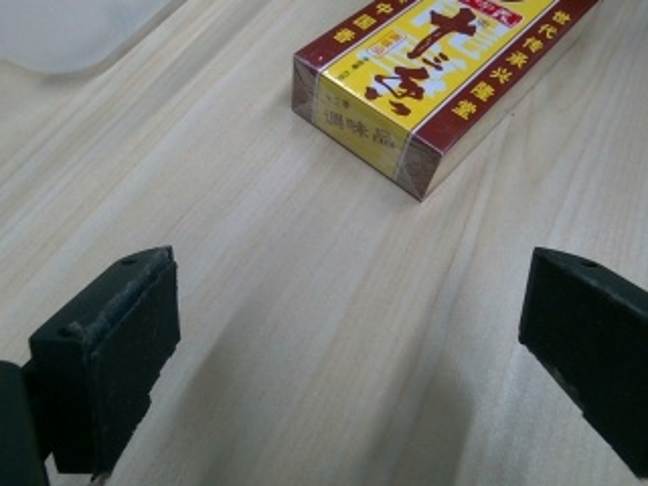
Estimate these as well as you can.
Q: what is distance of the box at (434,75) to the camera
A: 14.0 centimetres
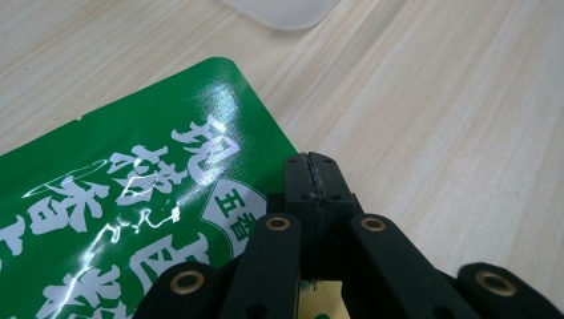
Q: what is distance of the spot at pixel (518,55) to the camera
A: 14.8 centimetres
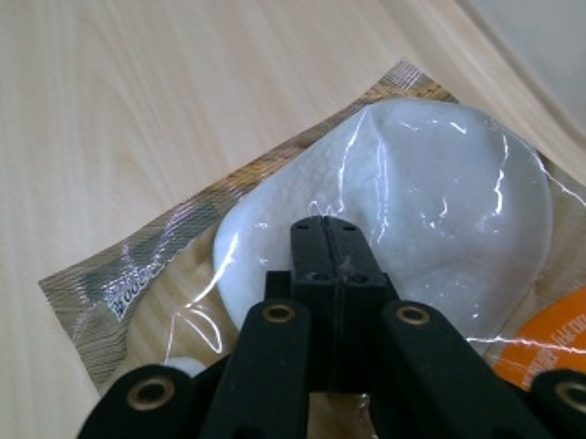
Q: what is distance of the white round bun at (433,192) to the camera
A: 12.5 centimetres
